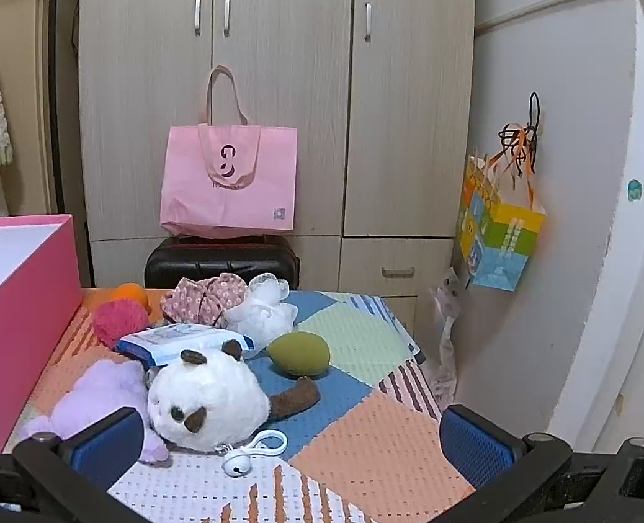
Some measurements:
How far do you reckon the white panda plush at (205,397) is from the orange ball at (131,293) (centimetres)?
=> 23.7
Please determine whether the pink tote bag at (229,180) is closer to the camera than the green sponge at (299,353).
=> No.
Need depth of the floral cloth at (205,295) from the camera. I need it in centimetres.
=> 47.4
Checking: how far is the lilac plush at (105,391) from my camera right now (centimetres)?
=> 31.2
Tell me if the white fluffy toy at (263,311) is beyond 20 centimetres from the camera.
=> Yes.
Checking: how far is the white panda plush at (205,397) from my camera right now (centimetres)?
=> 28.8
